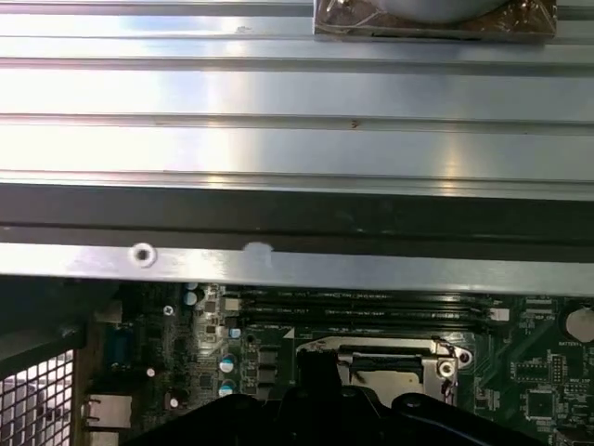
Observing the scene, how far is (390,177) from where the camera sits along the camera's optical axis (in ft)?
0.827

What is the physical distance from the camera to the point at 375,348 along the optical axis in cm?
21.4

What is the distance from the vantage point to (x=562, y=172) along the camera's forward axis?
24.8 cm

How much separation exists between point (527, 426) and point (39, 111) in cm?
37.2

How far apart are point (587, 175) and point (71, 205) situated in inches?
11.84

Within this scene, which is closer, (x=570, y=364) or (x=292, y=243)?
(x=292, y=243)

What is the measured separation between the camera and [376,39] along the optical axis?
0.249 metres

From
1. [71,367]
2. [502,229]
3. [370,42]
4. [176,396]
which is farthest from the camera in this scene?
[370,42]

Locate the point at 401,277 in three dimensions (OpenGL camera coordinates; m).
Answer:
(0.021, -0.010, -0.072)

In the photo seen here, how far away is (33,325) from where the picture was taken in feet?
0.434

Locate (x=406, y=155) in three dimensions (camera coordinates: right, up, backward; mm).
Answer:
(77, 49, -252)

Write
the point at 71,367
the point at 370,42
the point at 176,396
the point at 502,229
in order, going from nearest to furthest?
the point at 502,229 < the point at 71,367 < the point at 176,396 < the point at 370,42

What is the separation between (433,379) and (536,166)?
6.27 inches

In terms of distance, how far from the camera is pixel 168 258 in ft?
0.240

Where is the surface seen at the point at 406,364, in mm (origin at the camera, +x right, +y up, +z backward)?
(64, -79, -210)

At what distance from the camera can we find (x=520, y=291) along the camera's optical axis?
71mm

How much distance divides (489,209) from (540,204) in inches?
0.40

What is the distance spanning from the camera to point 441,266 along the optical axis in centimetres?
7.1

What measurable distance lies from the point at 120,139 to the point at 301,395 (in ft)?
0.714

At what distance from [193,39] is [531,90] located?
0.234m

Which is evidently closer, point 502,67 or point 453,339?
point 453,339

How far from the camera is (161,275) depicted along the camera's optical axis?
0.240ft

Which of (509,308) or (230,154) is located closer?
(509,308)
